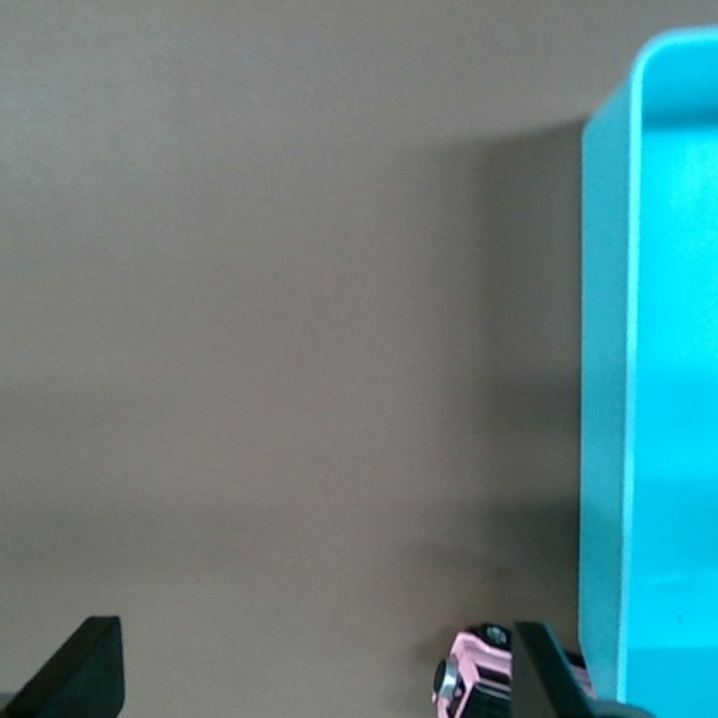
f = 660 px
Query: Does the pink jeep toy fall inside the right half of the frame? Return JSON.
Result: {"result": "yes"}
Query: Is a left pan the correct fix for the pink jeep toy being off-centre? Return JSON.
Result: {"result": "no"}
